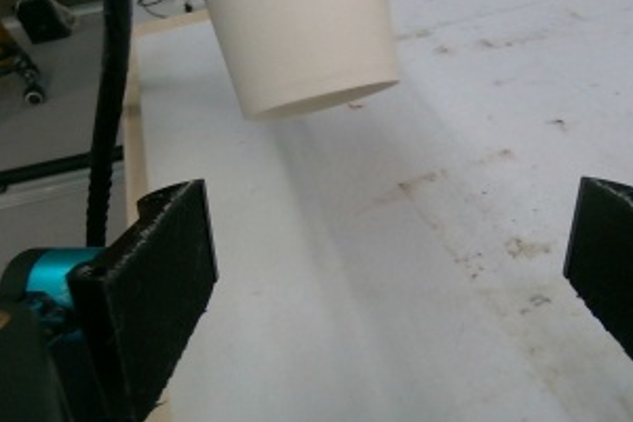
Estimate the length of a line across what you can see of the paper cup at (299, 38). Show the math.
Real span ≈ 5.2 cm
Edge pixels: (222, 50), (389, 26)
Span in the image = √((389 - 222)² + (50 - 26)²) = 169 px
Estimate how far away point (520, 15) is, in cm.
41.6
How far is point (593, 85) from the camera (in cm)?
32.6
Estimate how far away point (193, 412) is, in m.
0.18
